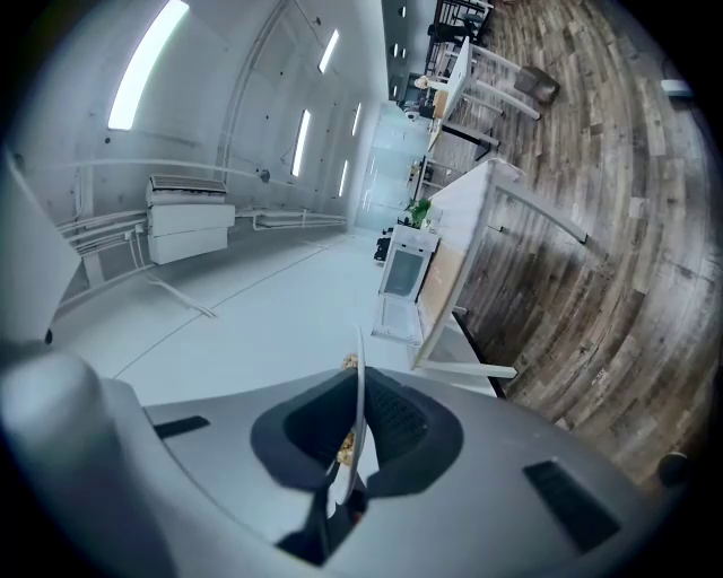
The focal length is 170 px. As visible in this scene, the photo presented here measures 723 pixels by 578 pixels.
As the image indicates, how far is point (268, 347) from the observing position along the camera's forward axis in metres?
0.868

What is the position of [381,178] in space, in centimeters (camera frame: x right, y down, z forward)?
(63.9, -352.8, 496.2)

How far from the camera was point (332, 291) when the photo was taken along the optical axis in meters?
1.669

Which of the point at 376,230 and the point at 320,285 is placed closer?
the point at 320,285

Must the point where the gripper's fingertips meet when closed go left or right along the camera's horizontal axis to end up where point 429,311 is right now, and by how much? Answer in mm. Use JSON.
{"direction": "right", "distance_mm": 332}

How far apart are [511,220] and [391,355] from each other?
154.2cm

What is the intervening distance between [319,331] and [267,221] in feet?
6.553

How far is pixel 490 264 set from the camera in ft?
4.598

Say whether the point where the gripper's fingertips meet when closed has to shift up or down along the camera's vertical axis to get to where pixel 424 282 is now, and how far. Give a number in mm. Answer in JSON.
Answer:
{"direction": "up", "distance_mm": 84}

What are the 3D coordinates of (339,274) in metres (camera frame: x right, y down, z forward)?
(-0.276, -0.165, 2.127)

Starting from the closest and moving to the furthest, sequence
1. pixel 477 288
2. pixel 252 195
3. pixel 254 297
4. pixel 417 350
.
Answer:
1. pixel 417 350
2. pixel 254 297
3. pixel 477 288
4. pixel 252 195

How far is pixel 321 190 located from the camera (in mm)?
4653

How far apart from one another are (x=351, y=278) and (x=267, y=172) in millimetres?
1836

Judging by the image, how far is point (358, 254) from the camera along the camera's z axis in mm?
3309

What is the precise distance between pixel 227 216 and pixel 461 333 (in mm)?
2758

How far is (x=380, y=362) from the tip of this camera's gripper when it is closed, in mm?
948

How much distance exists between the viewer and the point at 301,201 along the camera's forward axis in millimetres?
4125

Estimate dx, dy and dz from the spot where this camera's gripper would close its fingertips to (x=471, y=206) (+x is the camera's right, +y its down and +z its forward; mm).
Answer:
(438, -375, 458)

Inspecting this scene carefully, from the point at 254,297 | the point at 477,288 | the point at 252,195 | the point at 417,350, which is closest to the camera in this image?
the point at 417,350

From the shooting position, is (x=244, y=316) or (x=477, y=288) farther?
(x=477, y=288)

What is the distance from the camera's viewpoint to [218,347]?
0.748 metres

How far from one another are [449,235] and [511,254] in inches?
35.44

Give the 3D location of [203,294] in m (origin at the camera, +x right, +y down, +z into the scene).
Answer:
(-1.285, 0.049, 1.106)

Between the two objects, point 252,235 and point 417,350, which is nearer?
point 417,350

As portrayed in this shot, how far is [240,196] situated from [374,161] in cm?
431.1

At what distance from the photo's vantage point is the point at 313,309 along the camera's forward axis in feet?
4.326

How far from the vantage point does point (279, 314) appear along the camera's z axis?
1.162 m
